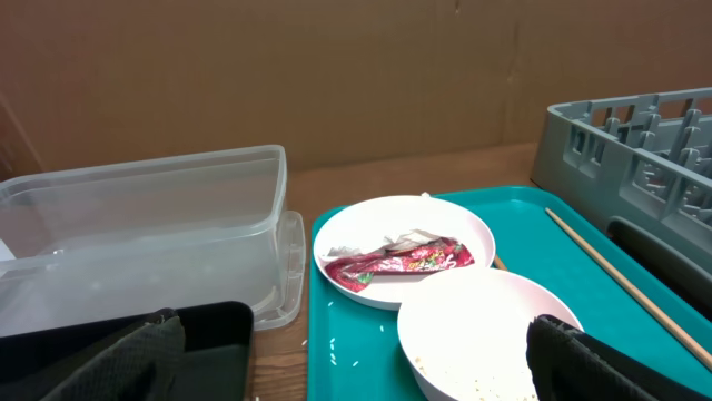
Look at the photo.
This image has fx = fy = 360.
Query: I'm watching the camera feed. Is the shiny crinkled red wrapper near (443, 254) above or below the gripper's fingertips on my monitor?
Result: Above.
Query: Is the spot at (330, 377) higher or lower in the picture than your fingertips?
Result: Lower.
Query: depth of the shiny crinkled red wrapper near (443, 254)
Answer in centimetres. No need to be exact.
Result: 35 centimetres.
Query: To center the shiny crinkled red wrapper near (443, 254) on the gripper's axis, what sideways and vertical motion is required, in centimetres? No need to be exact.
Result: Right by 8 centimetres, down by 13 centimetres.
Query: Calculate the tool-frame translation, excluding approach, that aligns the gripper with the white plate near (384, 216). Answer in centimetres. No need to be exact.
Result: Right by 3 centimetres, down by 14 centimetres.
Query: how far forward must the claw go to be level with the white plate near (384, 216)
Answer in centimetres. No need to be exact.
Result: 32 centimetres.
